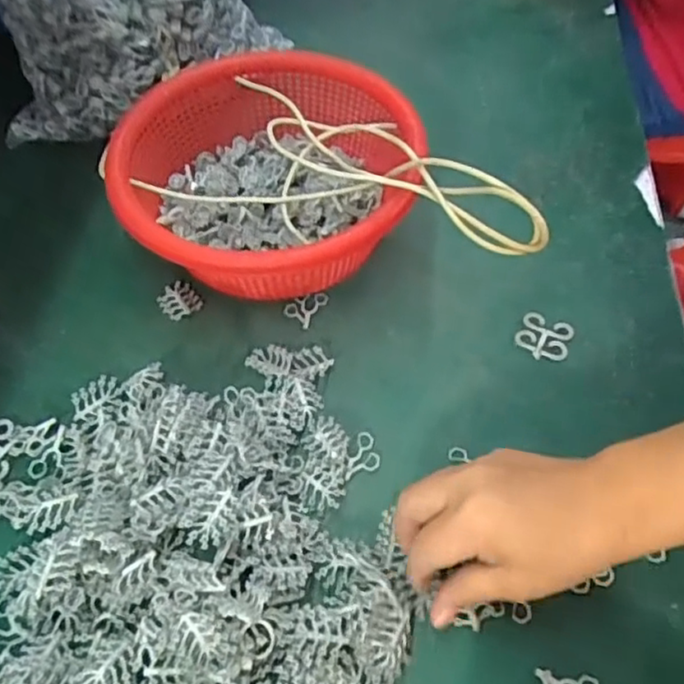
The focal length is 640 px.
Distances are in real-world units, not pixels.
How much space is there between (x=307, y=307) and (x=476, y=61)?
327 millimetres

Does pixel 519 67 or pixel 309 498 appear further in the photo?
pixel 519 67

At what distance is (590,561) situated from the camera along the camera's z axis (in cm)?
30.9

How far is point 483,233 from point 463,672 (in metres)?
0.250

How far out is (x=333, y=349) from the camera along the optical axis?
47.1 centimetres

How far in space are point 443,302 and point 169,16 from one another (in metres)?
0.328

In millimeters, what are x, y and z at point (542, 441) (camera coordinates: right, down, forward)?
(130, 65, 419)

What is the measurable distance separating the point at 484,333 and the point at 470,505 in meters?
0.186

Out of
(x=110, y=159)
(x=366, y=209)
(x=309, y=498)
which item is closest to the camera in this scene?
(x=309, y=498)

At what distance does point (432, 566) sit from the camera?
0.336 metres

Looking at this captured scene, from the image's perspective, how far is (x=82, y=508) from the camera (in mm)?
396

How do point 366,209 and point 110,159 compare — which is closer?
point 110,159

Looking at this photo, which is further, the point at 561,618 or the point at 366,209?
the point at 366,209

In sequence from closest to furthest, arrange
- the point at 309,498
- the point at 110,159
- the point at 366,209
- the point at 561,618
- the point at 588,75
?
the point at 561,618 < the point at 309,498 < the point at 110,159 < the point at 366,209 < the point at 588,75

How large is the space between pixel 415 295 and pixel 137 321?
0.213 m

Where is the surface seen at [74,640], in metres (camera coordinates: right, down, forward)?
(-0.148, 0.165, 0.356)

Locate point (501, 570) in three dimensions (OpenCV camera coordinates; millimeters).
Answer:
(79, 114, 321)

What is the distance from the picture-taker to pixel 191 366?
456 millimetres

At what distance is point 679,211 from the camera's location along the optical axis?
137.3 cm

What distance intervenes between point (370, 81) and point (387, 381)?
0.794ft

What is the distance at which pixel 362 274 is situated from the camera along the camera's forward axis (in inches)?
19.99

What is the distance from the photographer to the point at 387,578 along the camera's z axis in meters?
0.373

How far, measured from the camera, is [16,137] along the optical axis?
0.612 metres
